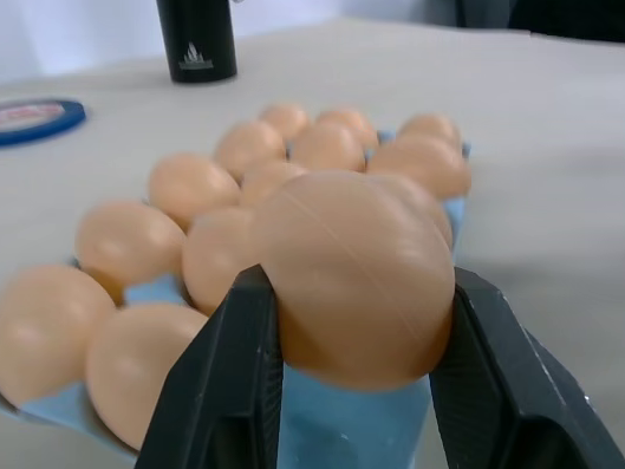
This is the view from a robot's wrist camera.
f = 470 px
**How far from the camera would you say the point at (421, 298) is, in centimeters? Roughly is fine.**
7 centimeters from the camera.

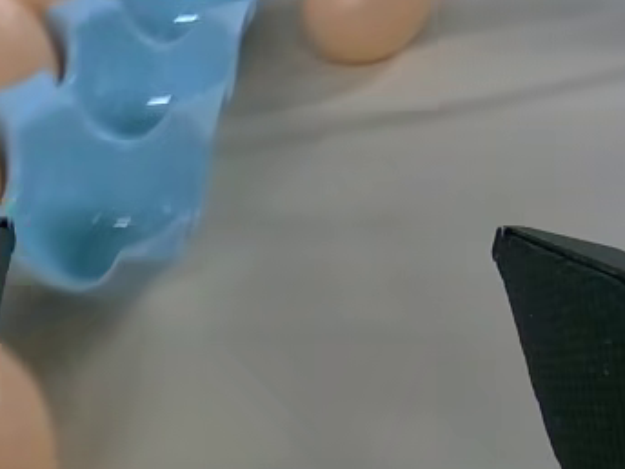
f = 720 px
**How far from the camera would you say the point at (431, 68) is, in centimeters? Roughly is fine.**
25 centimeters from the camera.

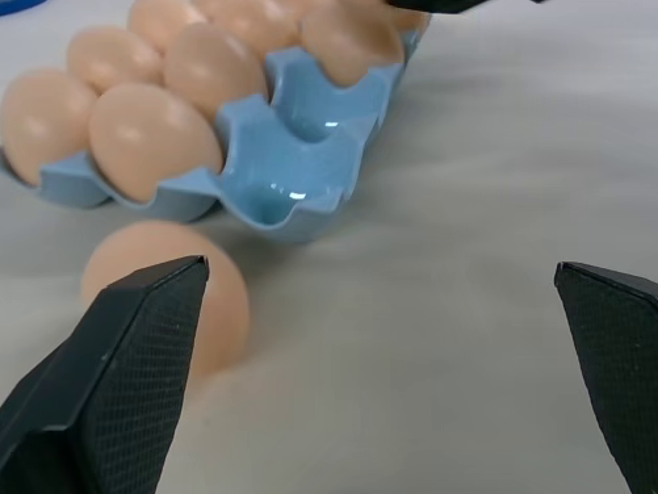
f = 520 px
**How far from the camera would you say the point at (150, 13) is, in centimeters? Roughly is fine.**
23 centimeters from the camera.

